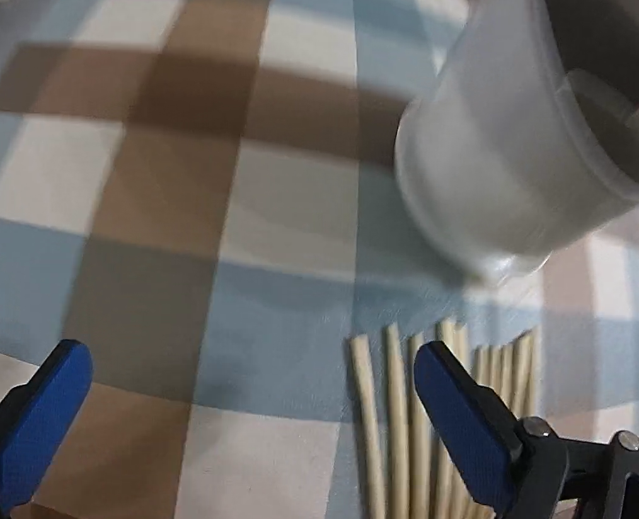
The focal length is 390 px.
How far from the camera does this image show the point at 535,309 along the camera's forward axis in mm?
204

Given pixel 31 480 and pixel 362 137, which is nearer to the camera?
pixel 31 480

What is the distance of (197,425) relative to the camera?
0.462 ft

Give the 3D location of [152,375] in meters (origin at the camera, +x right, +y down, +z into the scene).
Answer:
(-0.066, 0.048, 0.142)

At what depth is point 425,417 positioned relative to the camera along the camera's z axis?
166 mm

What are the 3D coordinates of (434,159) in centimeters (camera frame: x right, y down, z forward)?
(5.2, -4.3, 16.2)

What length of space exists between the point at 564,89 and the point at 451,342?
0.126 m

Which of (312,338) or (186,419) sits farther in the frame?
(312,338)

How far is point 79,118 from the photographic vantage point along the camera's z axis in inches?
6.56

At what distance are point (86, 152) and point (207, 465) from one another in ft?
0.515

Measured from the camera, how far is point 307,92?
20.9cm

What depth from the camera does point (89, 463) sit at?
122 mm

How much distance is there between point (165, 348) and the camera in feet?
0.481

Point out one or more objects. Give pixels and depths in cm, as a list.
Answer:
- checked cloth (152,201): 16.4 cm

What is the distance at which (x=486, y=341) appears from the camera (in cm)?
18.8

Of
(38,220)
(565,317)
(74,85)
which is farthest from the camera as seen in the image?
(565,317)

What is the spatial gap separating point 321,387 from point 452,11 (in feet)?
1.098

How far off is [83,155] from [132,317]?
87mm
